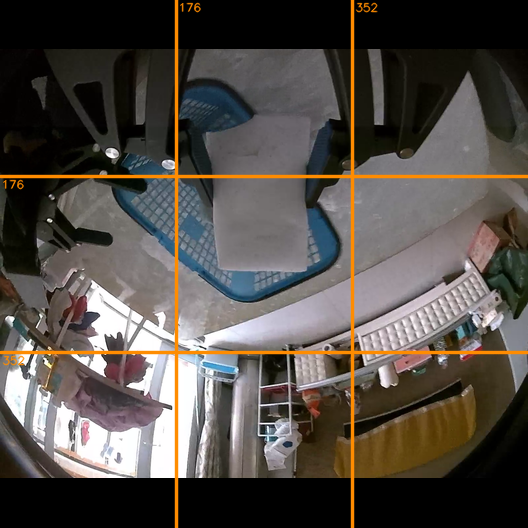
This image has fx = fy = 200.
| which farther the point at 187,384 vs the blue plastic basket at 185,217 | point at 187,384 |
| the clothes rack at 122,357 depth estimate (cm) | 67 |
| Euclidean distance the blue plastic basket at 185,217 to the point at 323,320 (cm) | 131 |
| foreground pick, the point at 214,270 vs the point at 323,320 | point at 214,270 |
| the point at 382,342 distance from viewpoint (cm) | 116 |
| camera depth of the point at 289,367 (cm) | 148 |
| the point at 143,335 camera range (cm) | 155 |
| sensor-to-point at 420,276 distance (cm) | 105 |
